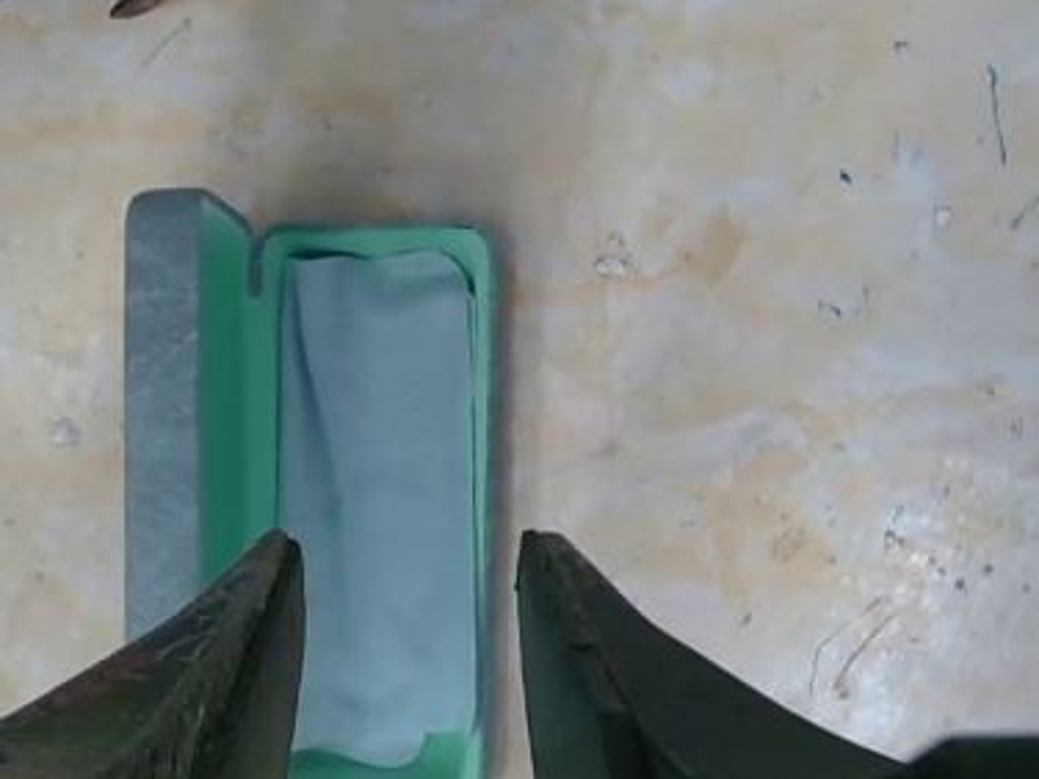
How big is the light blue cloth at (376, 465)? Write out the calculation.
Actual size ~ 14.1 cm
Edges: (372, 261), (383, 764)
Size in the image = sqrt((383 - 372)**2 + (764 - 261)**2) = 503 px
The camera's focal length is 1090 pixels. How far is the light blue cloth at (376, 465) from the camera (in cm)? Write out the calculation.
Depth = focal length * actual size / size in the image = 1090 * 14.1 / 503 = 30.6 cm
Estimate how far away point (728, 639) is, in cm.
29.0
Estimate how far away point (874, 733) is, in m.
0.28
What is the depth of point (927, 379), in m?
0.28
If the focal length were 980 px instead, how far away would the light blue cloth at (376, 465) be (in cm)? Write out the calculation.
Depth = focal length * actual size / size in the image = 980 * 14.1 / 503 = 27.5 cm
